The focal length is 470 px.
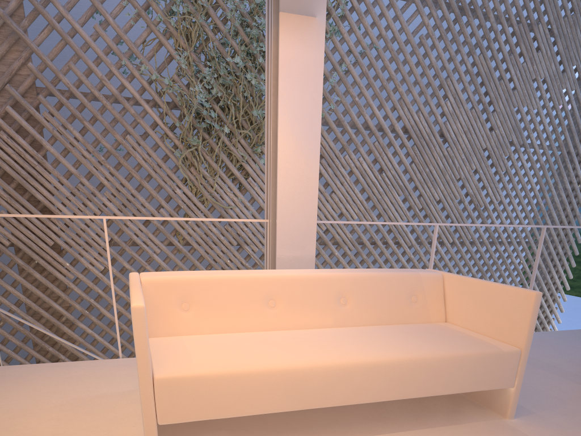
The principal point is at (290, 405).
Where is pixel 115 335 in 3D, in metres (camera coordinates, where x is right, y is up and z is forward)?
(-1.14, 0.46, 3.04)

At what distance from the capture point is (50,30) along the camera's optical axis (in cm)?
242

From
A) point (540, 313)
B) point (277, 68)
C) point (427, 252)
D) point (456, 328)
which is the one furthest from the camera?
point (540, 313)

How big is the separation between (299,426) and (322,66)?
3.83 ft

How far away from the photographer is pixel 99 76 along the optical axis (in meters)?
2.52

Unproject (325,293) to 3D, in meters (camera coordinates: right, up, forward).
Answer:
(0.10, 0.33, 1.37)

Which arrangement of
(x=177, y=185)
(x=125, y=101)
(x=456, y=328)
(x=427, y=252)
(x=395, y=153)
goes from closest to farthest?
(x=456, y=328) < (x=125, y=101) < (x=177, y=185) < (x=395, y=153) < (x=427, y=252)

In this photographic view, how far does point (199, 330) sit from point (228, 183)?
2.12m

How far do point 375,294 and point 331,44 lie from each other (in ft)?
12.8

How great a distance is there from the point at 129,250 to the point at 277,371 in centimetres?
228

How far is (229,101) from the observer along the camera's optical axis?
2.78 m

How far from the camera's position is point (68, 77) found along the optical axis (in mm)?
3637

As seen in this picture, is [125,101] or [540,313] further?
[540,313]

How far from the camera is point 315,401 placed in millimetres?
1078

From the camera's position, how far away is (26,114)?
8.21 feet

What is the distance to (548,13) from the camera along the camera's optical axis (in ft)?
11.5

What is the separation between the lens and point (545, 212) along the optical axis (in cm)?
418

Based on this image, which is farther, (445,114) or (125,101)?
(445,114)

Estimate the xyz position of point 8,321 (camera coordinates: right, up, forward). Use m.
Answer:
(-1.67, 0.50, 2.76)

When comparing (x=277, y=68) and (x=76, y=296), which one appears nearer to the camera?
(x=277, y=68)

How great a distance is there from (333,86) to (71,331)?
231 centimetres

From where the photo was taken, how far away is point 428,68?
332 cm

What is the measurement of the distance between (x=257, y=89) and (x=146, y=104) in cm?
66
